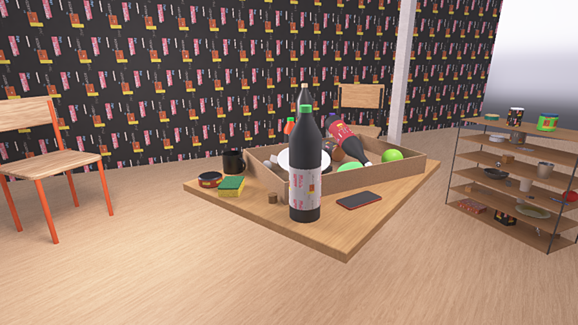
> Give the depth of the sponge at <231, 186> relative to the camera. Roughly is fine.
Around 963 millimeters.
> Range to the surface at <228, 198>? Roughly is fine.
Around 954 millimeters.
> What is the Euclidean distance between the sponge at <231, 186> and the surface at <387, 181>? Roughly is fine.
Around 555 millimeters.
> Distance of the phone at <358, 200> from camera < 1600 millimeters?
Yes.
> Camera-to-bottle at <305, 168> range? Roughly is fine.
Around 755 millimeters.
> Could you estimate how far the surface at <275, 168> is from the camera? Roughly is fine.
Around 1208 millimeters.
